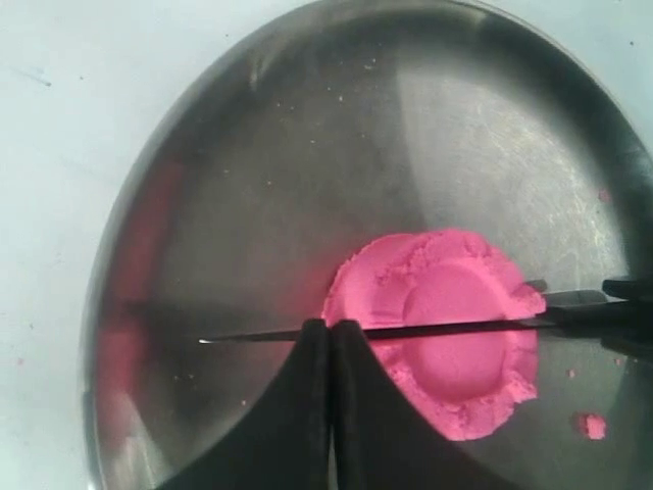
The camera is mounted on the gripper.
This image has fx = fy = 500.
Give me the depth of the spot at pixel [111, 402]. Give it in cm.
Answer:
About 14.1 centimeters
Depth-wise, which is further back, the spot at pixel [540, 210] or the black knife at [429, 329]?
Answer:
The spot at pixel [540, 210]
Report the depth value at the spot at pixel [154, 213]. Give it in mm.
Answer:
About 151 millimeters
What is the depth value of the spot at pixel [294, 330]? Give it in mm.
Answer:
About 171 millimeters
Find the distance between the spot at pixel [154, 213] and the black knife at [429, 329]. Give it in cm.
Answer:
About 9.1 centimeters
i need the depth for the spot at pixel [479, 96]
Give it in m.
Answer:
About 0.216 meters
